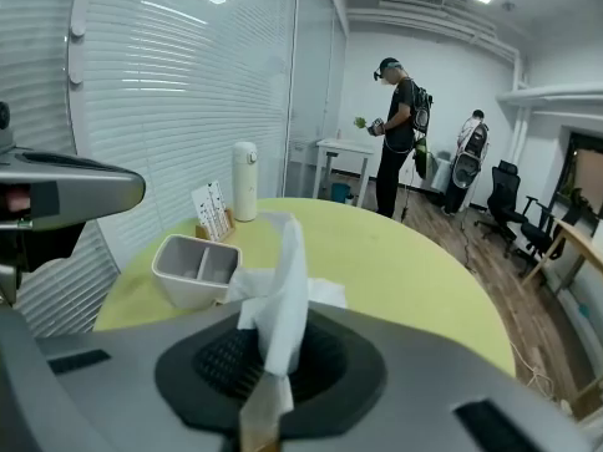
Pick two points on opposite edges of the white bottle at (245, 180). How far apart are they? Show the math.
Physical span: about 20.1 cm
Opposite edges: (245, 142), (245, 221)
Apparent span = 221 - 142 = 79 px
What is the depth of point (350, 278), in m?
0.34
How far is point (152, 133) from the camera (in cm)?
44.4
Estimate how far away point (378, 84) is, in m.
2.48
